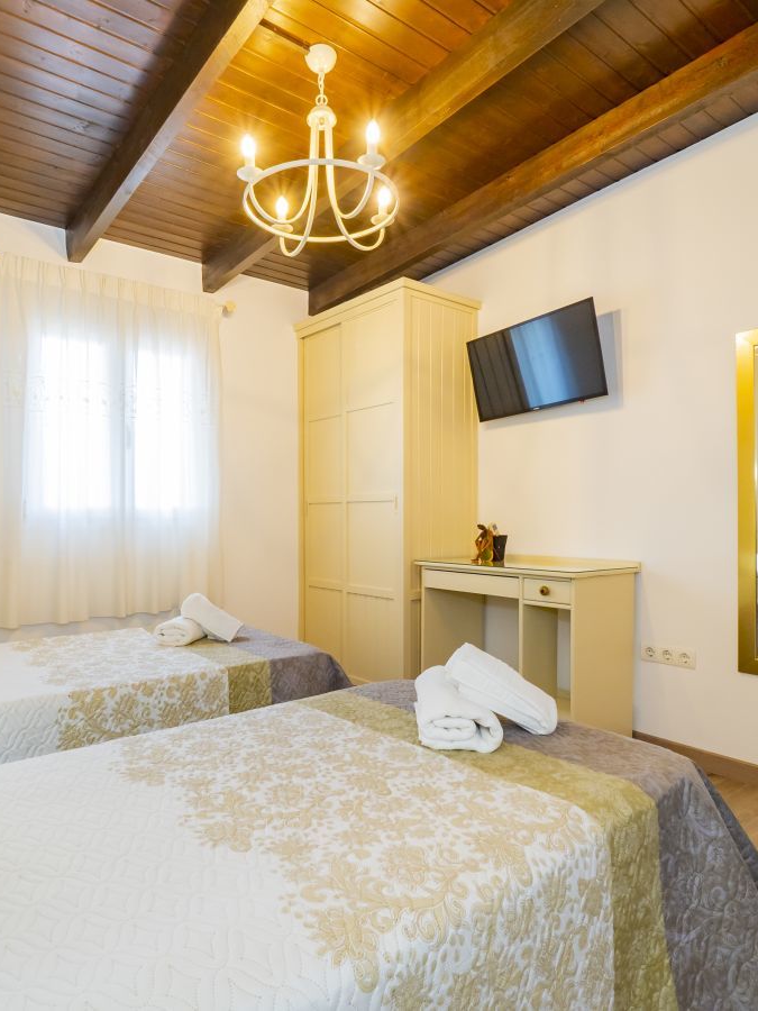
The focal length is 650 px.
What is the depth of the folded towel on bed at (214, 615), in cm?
280.3
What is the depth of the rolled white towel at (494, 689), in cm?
162.7
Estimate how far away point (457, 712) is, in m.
1.544
